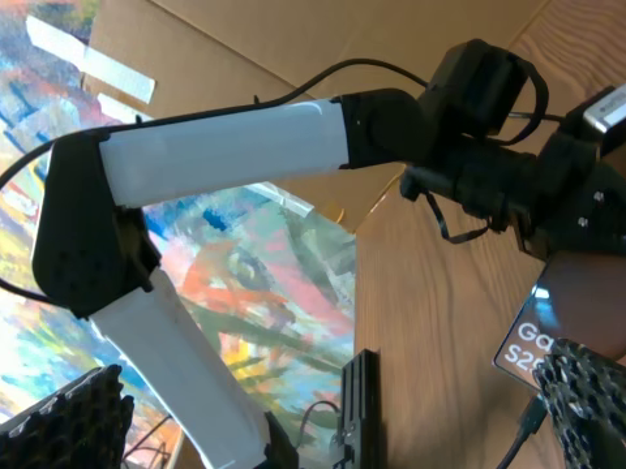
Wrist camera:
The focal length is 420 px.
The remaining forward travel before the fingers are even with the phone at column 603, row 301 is 17.1 cm.
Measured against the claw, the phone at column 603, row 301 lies right.
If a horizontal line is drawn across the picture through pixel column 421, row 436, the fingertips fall above it.
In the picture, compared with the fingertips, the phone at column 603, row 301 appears higher.
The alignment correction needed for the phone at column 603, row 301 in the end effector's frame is 19.4 cm right and 9.1 cm down.
